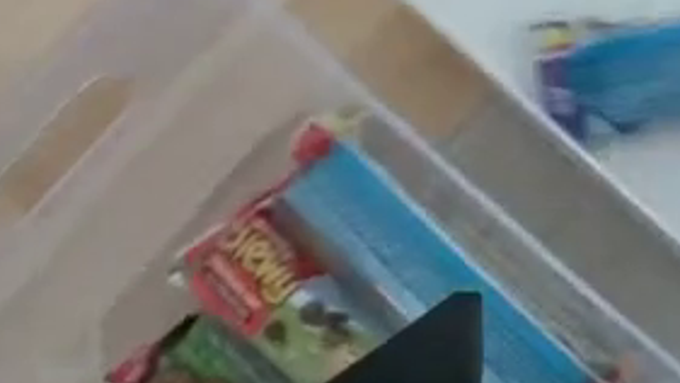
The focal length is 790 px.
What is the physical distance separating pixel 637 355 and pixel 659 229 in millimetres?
38

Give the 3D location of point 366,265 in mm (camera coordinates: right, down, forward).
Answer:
(9, 21, 231)

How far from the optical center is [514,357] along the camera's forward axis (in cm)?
22.5

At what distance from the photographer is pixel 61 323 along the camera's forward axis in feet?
0.924

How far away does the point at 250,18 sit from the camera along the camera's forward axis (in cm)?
28.8

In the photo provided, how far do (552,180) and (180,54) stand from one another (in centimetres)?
13.9

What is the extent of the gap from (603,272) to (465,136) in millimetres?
63

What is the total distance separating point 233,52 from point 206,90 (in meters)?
0.016

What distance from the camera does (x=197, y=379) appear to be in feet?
0.787

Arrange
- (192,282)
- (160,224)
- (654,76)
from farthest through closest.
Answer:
(160,224)
(192,282)
(654,76)

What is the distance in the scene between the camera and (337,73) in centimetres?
27.4

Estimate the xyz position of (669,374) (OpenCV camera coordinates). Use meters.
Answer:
(0.097, 0.054, 0.218)

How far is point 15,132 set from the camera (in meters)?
0.304

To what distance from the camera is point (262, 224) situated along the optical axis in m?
0.242

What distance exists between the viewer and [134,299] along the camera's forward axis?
27.6 centimetres

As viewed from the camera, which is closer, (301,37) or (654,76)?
(654,76)

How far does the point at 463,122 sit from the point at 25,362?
16.3cm

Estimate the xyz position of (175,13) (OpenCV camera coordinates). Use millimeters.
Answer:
(-56, -63, 297)

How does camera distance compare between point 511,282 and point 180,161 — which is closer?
point 511,282

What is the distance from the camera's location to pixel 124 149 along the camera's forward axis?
0.290 metres

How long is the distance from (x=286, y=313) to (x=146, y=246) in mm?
68

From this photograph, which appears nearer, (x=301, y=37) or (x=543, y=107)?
(x=543, y=107)

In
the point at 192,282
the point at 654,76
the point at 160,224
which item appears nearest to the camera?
the point at 654,76
